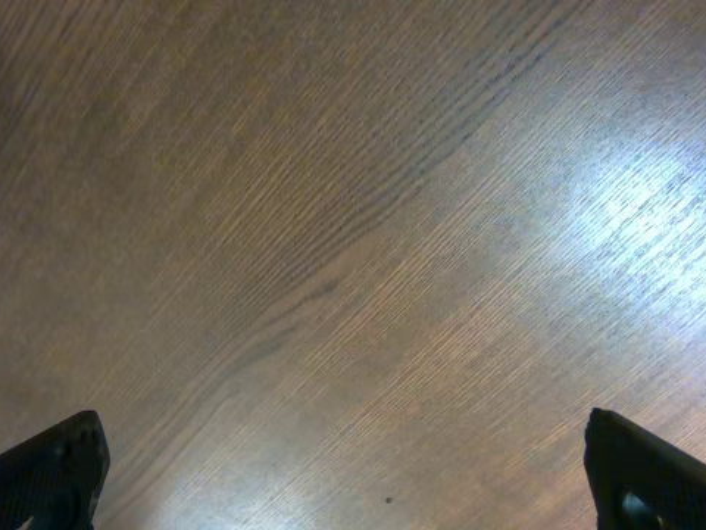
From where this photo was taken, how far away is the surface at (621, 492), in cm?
8.0 centimetres or so.
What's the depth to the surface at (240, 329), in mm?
279 millimetres from the camera.
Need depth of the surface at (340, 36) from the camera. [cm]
Approximately 22.5 centimetres.
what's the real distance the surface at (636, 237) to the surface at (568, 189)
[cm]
5.1 centimetres
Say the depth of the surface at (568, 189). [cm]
The surface at (568, 189) sits about 25.7 centimetres away.
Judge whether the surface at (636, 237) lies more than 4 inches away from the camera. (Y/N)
Y
